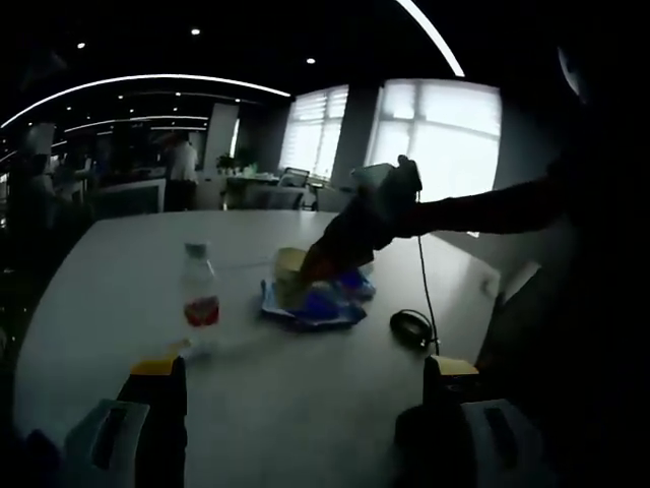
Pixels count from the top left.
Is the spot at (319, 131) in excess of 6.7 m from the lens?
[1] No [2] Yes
1

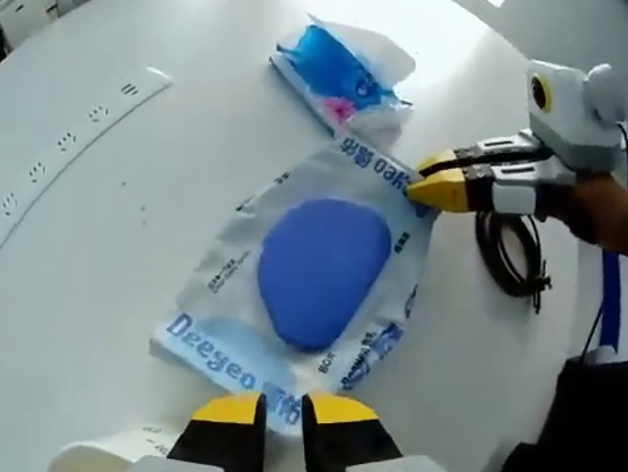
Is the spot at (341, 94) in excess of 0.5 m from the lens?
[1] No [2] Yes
1

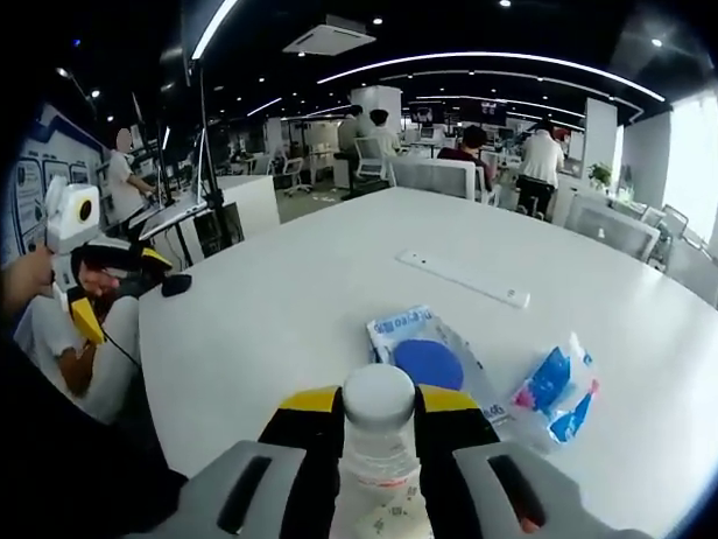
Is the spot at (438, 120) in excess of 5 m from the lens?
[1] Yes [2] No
2

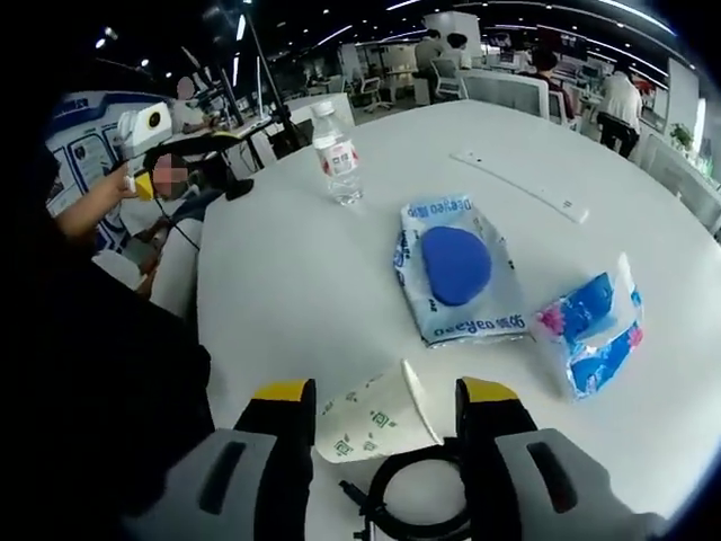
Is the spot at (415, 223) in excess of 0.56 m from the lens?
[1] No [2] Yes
1

